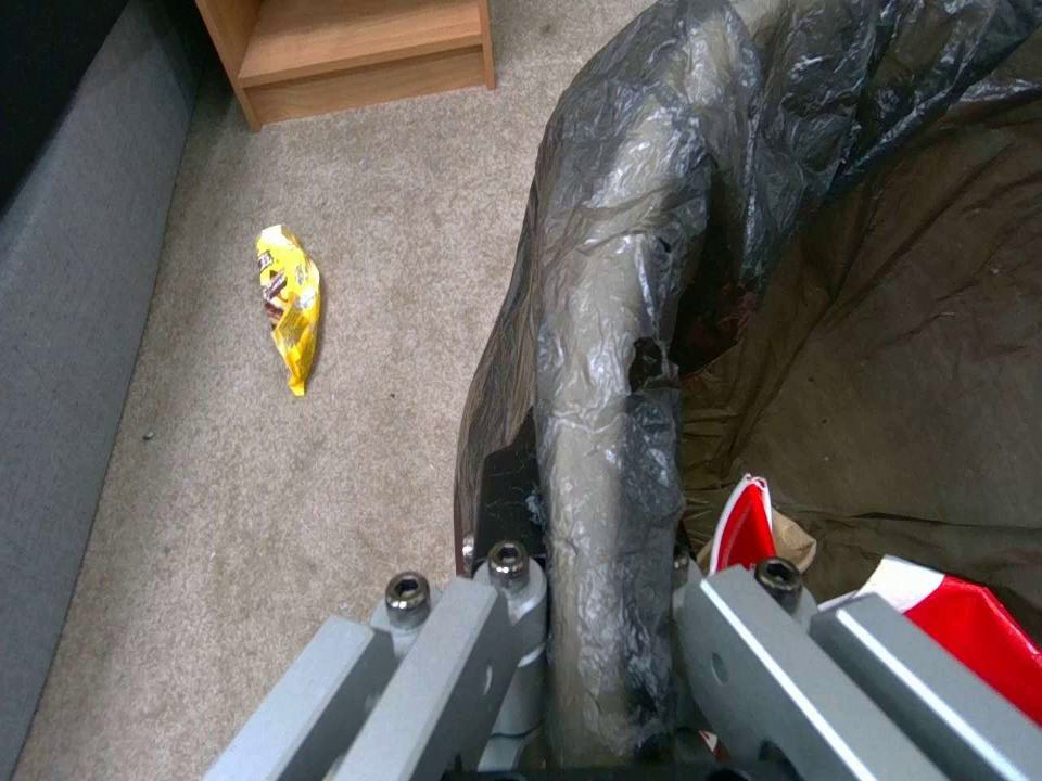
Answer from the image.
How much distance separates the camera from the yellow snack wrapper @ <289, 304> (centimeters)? Approx. 63.7 cm
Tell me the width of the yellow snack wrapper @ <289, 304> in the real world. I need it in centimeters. Approx. 6.8 cm
